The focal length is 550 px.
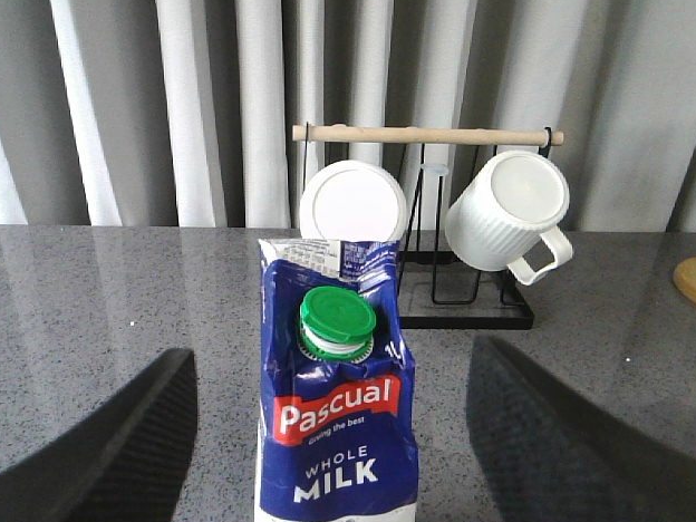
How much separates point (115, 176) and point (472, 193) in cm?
41.8

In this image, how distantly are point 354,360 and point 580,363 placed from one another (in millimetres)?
352

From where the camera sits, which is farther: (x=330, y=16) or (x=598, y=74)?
(x=598, y=74)

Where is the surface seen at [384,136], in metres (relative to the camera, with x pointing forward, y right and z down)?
(0.485, 0.032, -0.111)

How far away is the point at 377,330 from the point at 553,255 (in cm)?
31.3

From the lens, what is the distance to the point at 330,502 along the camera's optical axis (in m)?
0.229

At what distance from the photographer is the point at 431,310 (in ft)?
1.769

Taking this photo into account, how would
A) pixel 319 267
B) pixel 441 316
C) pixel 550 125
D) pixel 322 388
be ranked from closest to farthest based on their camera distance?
pixel 322 388, pixel 319 267, pixel 441 316, pixel 550 125

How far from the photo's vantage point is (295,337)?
21.6cm

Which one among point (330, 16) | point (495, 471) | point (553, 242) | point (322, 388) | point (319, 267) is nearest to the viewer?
point (495, 471)

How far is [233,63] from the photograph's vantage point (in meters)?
0.625

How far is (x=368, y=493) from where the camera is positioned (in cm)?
23.4

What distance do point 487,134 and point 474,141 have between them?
0.013 meters

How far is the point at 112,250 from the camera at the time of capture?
0.628 metres

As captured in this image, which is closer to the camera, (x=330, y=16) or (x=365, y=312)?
(x=365, y=312)

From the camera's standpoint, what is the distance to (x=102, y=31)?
22.47 inches

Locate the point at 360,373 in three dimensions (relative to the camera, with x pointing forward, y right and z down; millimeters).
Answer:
(210, 5, 42)

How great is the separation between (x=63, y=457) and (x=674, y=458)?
0.259 ft

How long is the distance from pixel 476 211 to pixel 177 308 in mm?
297

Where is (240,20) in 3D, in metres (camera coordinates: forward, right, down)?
(0.569, -0.113, -0.251)

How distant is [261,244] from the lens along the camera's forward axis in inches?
9.61

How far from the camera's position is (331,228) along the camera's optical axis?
1.420 feet

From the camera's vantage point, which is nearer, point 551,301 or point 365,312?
point 365,312
